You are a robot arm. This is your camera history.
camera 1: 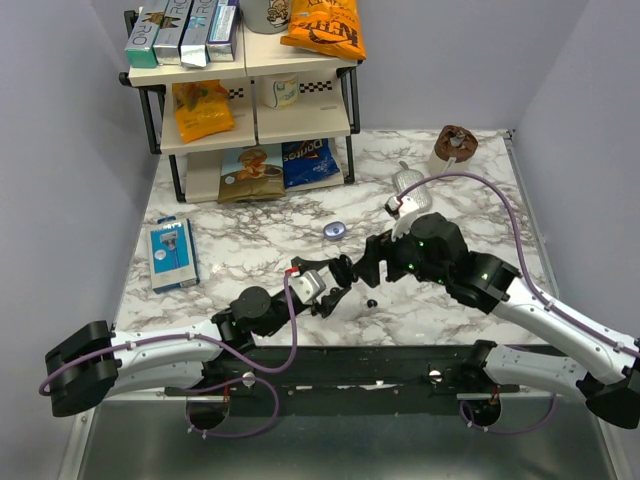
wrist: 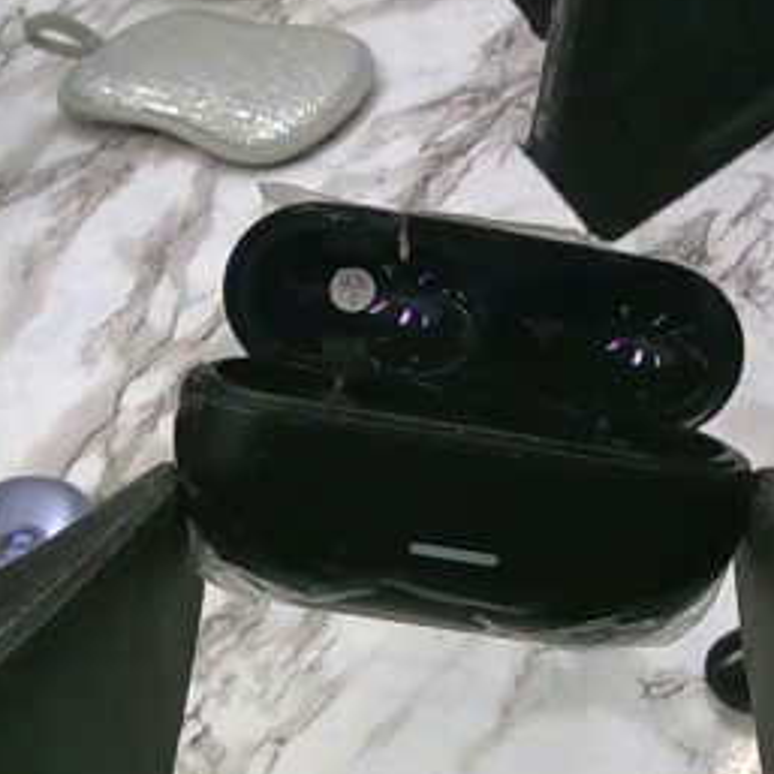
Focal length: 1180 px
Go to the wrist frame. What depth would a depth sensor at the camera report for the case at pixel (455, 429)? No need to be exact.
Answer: 13 centimeters
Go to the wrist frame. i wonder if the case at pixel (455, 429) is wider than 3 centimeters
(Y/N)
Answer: Y
